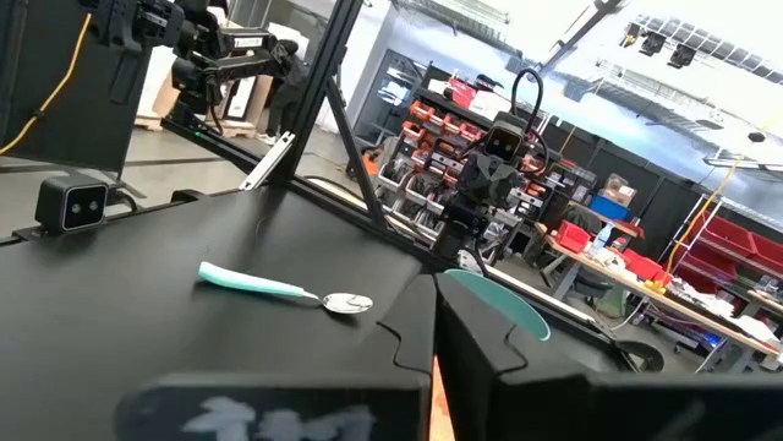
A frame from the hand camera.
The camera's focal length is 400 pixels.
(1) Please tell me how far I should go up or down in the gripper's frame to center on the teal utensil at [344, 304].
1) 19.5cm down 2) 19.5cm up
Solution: 1
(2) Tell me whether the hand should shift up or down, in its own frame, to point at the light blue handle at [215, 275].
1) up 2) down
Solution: 2
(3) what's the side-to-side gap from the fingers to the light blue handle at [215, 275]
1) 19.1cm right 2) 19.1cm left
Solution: 2
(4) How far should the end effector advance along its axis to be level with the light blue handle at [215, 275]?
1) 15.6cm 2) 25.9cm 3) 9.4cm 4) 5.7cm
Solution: 2
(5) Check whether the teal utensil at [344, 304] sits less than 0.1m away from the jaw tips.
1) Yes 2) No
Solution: 2
